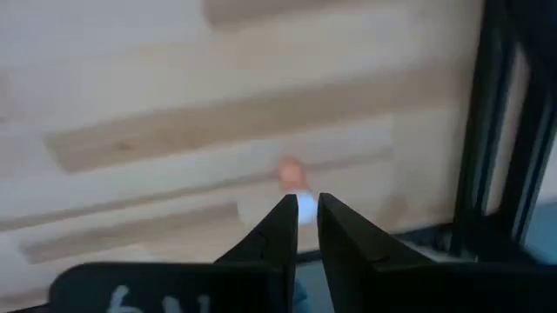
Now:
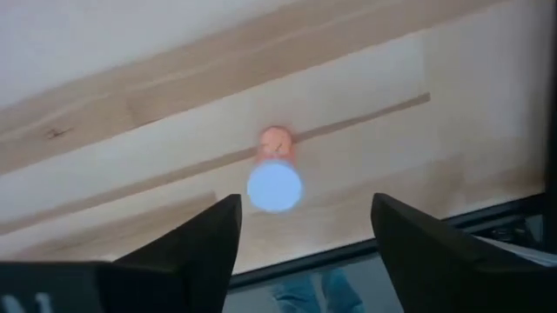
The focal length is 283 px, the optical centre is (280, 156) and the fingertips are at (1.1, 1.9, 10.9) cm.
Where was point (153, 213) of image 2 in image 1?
[182, 214]
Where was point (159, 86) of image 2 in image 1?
[212, 124]
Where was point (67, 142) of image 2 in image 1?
[134, 154]
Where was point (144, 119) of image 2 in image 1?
[194, 145]
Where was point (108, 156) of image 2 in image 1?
[159, 169]
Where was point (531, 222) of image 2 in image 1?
[444, 236]
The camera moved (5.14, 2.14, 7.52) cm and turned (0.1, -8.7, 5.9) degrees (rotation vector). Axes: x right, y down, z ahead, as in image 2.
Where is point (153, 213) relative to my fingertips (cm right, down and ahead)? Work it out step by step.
Same point in image 1: (182, 214)
Lens distortion: small
With the camera's turn undone = (182, 214) rotated by (-0.1, 8.7, -5.9) degrees = (234, 220)
Shift in x = 234 - 153 = 81 px
Pixels from centre = 234 - 280 = -46 px
Depth = (focal length * move right - pixels from centre * move ahead) / shift = (283 * 5.14 - (-46) * 7.52) / 81 = (1454.62 - (-345.92)) / 81 = 1800.54 / 81 = 22.2 cm
Right of the camera = (x - centre x) * depth / focal length = (153 - 280) * 22.2 / 283 = -10.0 cm
Down from the camera = (y - centre y) * depth / focal length = (213 - 156) * 22.2 / 283 = 4.5 cm
Offset = (right, down, depth) - fingertips = (-10.0, 4.5, 22.2) - (1.1, 1.9, 10.9) = (-11.1, 2.6, 11.3) cm
Between the fingers? no
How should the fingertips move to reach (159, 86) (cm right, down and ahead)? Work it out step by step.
Same point in image 1: (212, 124)
Lens distortion: small
With the camera's turn undone = (212, 124) rotated by (-0.1, 8.7, -5.9) degrees = (253, 130)
Shift in x = 253 - 159 = 94 px
Pixels from centre = 253 - 280 = -27 px
Depth = (focal length * move right - pixels from centre * move ahead) / shift = (283 * 5.14 - (-27) * 7.52) / 94 = (1454.62 - (-203.04)) / 94 = 1657.66 / 94 = 17.6 cm
Right of the camera = (x - centre x) * depth / focal length = (159 - 280) * 17.6 / 283 = -7.5 cm
Down from the camera = (y - centre y) * depth / focal length = (86 - 156) * 17.6 / 283 = -4.4 cm
Offset = (right, down, depth) - fingertips = (-7.5, -4.4, 17.6) - (1.1, 1.9, 10.9) = (-8.6, -6.3, 6.7) cm
Between the fingers? no
